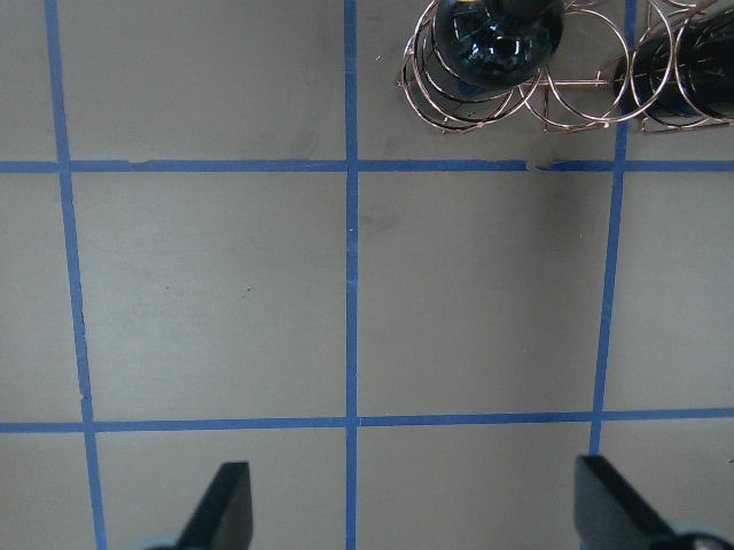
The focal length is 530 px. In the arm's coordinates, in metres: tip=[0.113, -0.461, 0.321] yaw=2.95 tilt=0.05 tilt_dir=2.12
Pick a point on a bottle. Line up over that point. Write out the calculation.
Bottle: pixel (496, 42)
Where the gripper would land: (370, 292)
Error right in the image ≈ 0.062 m
Error up in the image ≈ 0.163 m
Image right, in the arm's axes = (cos(yaw), sin(yaw)) = (cos(2.95), sin(2.95)) = (-0.982, 0.190)
Image up, in the arm's axes = (-sin(yaw), cos(yaw)) = (-0.190, -0.982)
Move = error right × image right + error up × image up = 0.062 × (-0.982, 0.190) + 0.163 × (-0.190, -0.982) = (-0.092, -0.148) m
Target = tip + move = (0.113, -0.461) + (-0.092, -0.148) = (0.021, -0.609) m
Distance to move = √((-0.092)² + (-0.148)²) = 0.174 m
Lined up before the move (within 0.02 m)? 0.174 ≥ 0.02, so no
